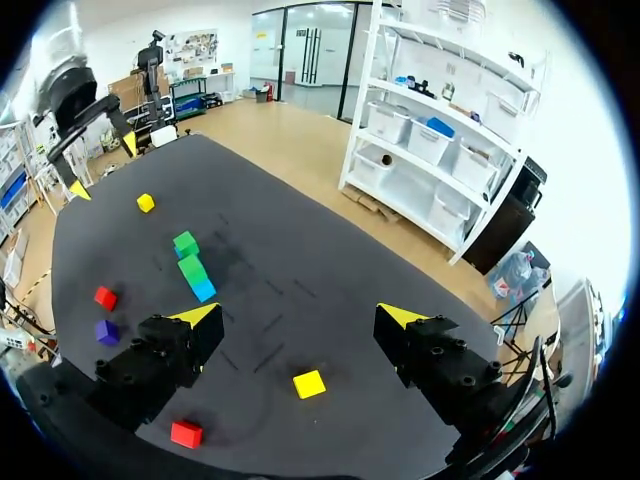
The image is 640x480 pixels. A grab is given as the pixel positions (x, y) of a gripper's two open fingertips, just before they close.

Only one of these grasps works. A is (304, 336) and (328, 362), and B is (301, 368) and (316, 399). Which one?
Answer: B

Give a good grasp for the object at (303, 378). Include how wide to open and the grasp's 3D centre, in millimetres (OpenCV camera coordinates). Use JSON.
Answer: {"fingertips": [[287, 390], [326, 378]], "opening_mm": 53, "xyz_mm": [1, 195, 220]}

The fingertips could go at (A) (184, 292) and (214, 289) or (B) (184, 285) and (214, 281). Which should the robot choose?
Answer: B

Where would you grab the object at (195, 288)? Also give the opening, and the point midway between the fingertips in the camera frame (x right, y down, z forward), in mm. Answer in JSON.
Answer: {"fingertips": [[184, 287], [212, 271]], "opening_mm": 52, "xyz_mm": [-162, 69, 283]}

